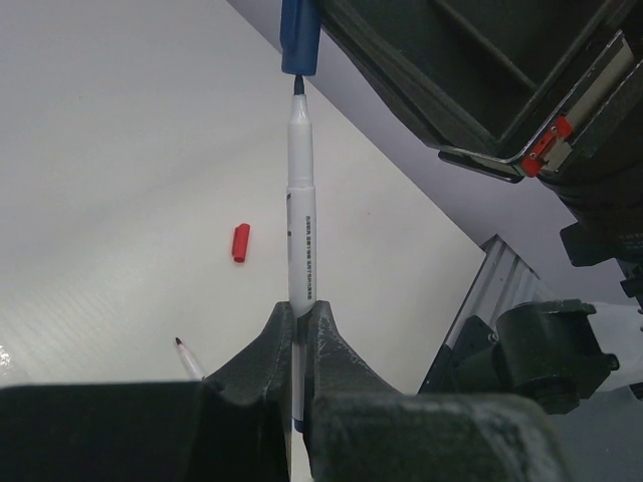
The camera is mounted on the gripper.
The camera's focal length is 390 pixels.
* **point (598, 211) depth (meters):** 0.174
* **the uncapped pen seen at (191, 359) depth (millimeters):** 303
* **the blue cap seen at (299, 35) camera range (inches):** 4.6
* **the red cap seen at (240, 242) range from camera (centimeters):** 38.1
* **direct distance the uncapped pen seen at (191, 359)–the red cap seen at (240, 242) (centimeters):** 12.3
